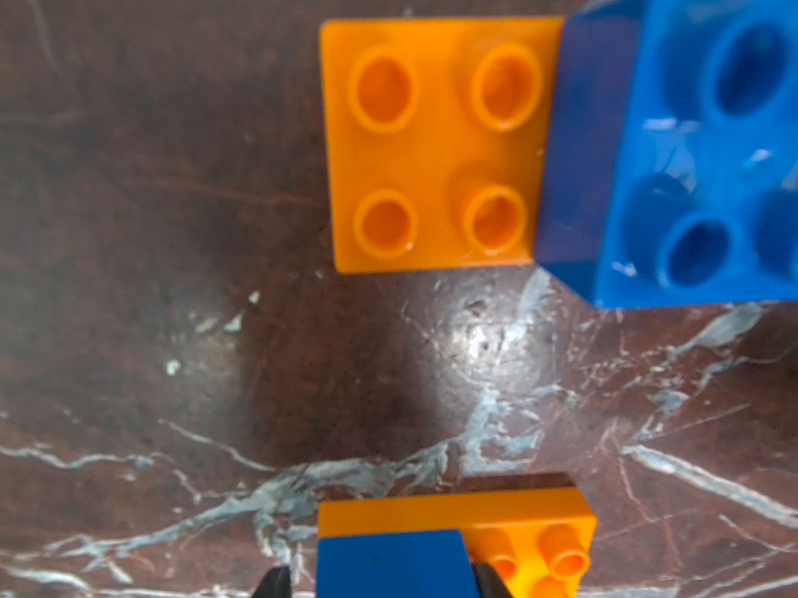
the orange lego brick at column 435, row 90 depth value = 5.8 centimetres
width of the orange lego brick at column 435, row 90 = 3.1 centimetres
